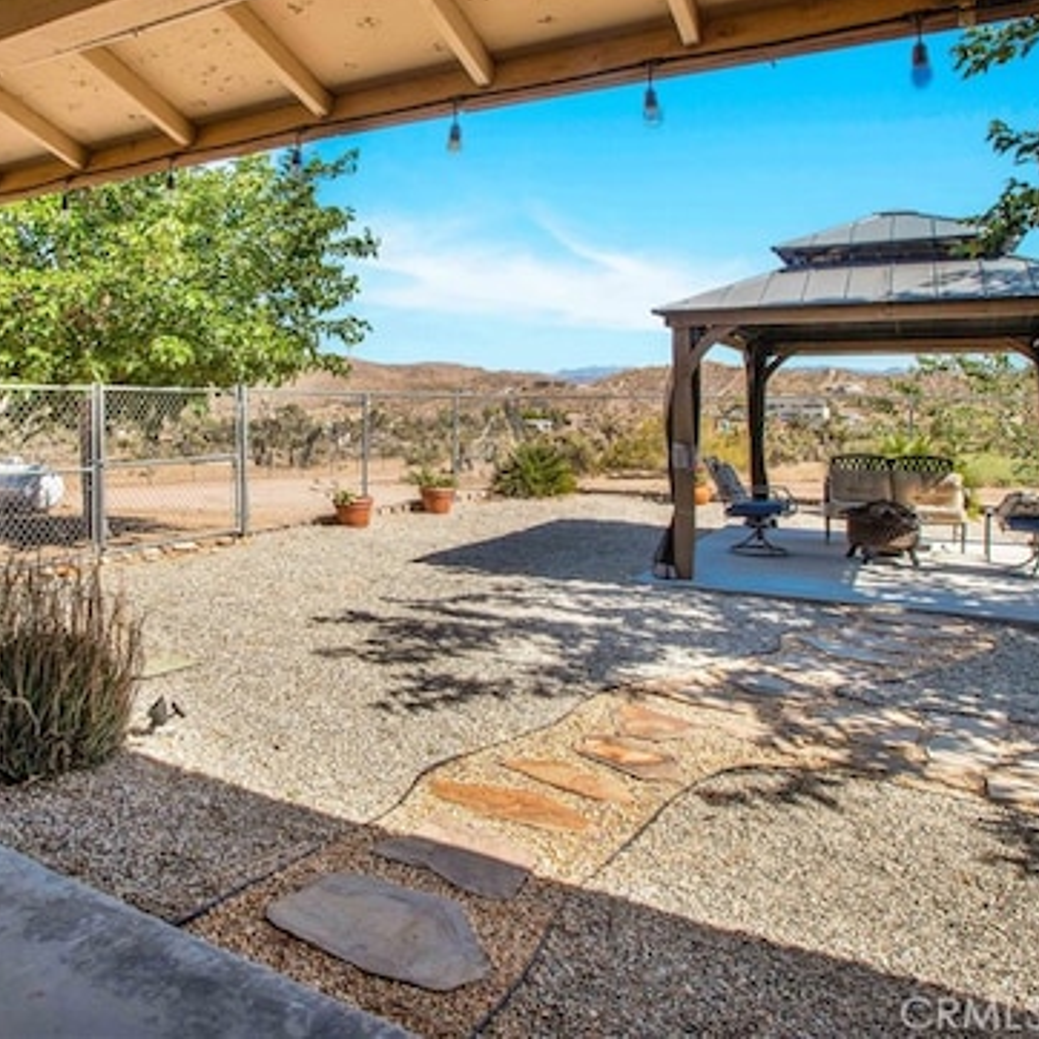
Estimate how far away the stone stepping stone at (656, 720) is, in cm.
415.2
